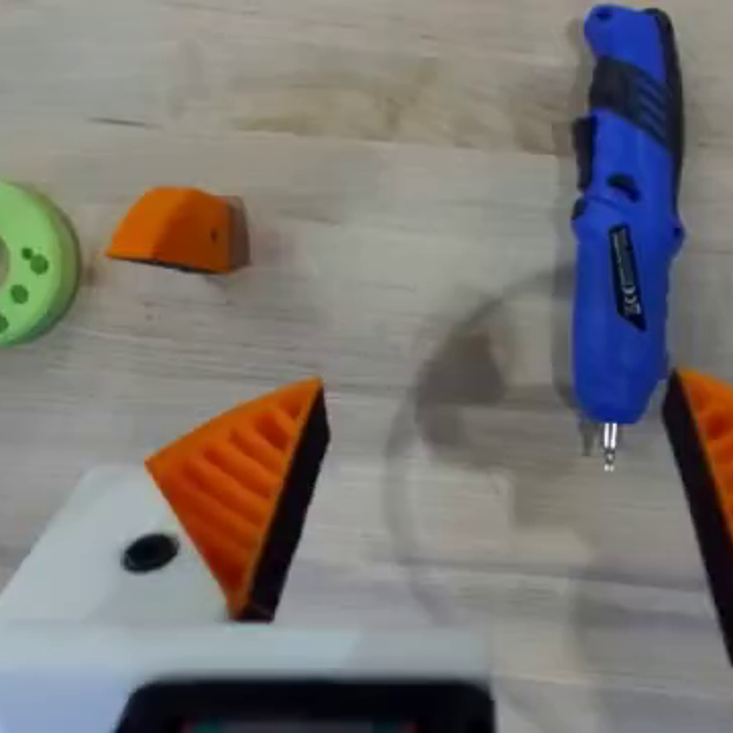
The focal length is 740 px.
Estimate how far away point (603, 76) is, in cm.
36.3
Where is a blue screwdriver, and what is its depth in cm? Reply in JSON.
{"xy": [626, 224], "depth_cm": 35.4}
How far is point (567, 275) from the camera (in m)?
0.399
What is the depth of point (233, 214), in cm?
40.6
